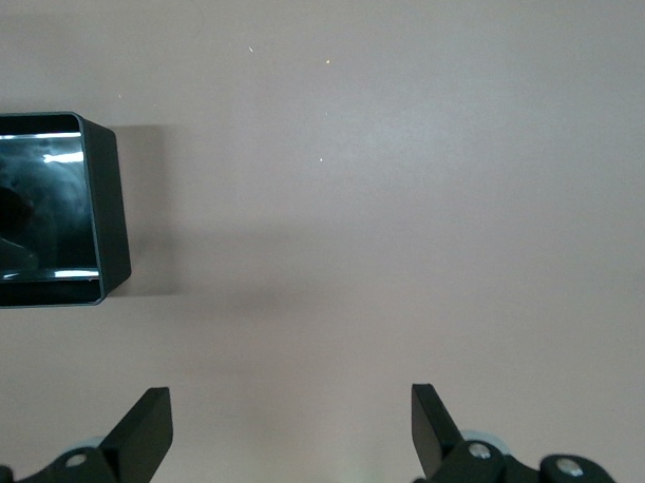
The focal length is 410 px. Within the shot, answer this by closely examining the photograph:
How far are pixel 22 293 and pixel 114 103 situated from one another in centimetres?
29.6

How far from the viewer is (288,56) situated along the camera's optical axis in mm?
563

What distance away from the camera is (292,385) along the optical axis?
641 millimetres

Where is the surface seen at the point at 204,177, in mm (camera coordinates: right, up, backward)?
(-171, 92, -590)

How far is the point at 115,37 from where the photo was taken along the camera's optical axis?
1.838ft

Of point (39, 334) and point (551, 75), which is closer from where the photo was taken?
point (551, 75)

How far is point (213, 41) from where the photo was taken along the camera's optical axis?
561 millimetres

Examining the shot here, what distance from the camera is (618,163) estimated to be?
22.99 inches

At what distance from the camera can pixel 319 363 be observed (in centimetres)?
63.5

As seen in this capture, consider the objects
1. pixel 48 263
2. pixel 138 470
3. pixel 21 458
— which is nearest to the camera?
pixel 138 470

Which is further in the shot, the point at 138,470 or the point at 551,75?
the point at 551,75

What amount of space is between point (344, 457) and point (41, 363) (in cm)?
50.8

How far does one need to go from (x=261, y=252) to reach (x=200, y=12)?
1.126 feet

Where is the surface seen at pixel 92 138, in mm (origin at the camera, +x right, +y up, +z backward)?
(-289, 129, -507)

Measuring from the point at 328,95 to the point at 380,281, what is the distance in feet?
0.91

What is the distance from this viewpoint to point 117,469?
4.36 inches

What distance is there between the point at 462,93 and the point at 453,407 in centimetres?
47.8

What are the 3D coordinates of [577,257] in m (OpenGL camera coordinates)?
(0.380, -0.024, -0.606)

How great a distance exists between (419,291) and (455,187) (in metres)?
0.16

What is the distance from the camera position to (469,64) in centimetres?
56.4

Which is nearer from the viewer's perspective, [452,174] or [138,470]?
[138,470]

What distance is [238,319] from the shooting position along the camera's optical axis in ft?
2.05

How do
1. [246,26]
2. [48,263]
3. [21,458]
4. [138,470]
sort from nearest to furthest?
1. [138,470]
2. [246,26]
3. [48,263]
4. [21,458]
